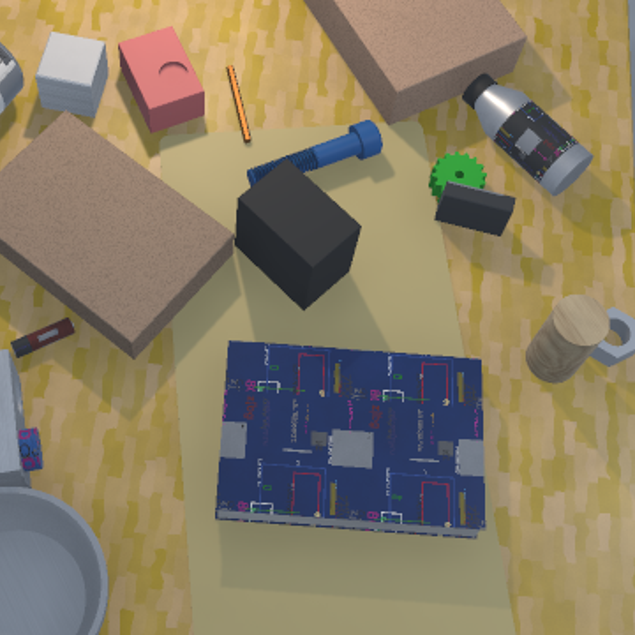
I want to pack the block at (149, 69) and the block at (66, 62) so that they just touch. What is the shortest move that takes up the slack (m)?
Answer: ~0.012 m
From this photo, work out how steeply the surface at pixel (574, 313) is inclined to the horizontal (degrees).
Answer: ~0°
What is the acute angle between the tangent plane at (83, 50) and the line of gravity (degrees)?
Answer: ~90°
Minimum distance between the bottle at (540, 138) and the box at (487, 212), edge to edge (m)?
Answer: ~0.043 m
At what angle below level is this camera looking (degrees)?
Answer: ~65°
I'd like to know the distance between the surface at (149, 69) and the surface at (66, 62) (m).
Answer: ~0.071 m
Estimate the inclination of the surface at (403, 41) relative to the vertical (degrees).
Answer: ~90°
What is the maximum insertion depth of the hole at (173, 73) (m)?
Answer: ~0.004 m
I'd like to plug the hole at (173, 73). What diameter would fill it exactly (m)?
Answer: ~0.025 m
